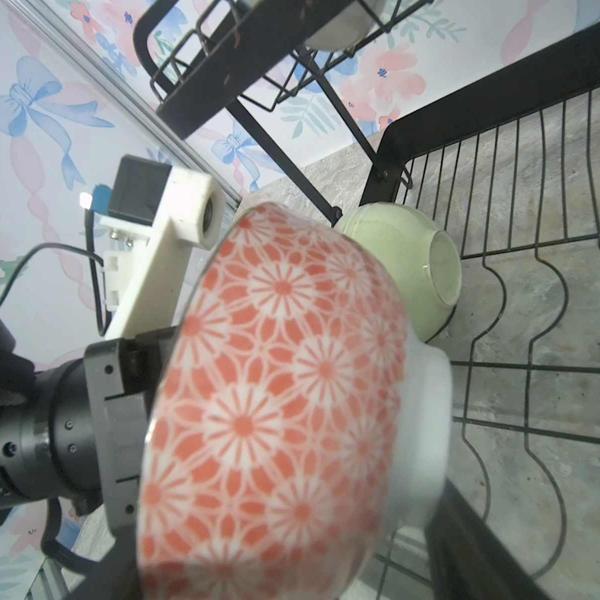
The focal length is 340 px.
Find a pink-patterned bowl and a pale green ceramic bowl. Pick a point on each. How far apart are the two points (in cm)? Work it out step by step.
Pink-patterned bowl: at (268, 457), depth ~ 6.0 cm
Pale green ceramic bowl: at (405, 240), depth ~ 22.0 cm
Gap across the image ~ 9.6 cm
Depth gap = 22.0 - 6.0 = 16.0 cm
Total distance = sqrt(gap across the image**2 + depth gap**2) = sqrt(9.6**2 + 16.0**2) = 18.7 cm
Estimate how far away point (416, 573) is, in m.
0.214
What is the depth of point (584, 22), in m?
0.368
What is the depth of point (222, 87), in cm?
14.6
